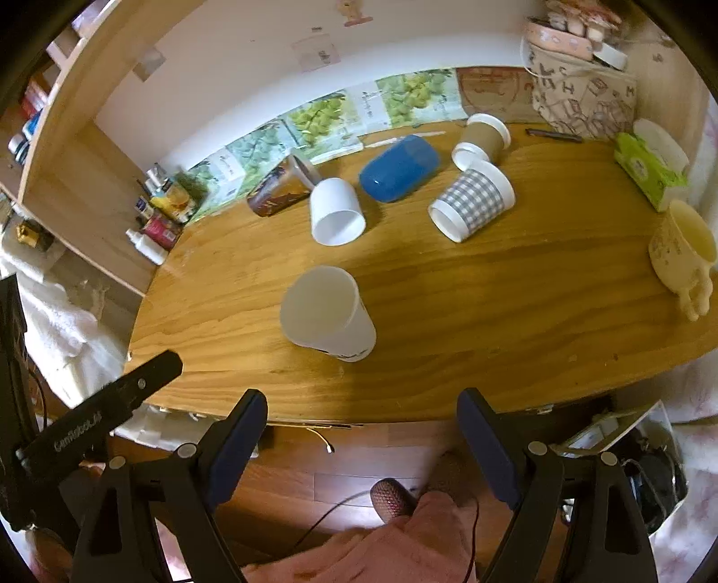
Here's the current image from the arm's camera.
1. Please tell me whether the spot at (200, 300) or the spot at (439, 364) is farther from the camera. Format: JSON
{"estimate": "spot at (200, 300)"}
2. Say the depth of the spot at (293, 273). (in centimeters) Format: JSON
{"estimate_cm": 36.4}
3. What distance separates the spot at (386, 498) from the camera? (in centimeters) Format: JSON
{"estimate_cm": 77.4}
